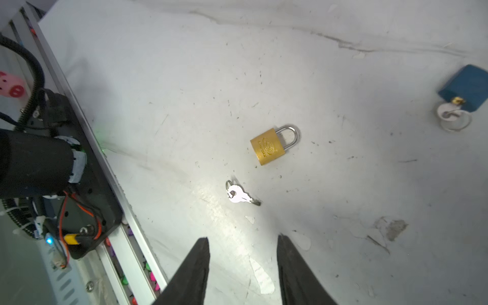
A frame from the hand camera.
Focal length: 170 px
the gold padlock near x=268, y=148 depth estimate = 15 centimeters
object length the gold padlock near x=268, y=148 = 4 centimeters
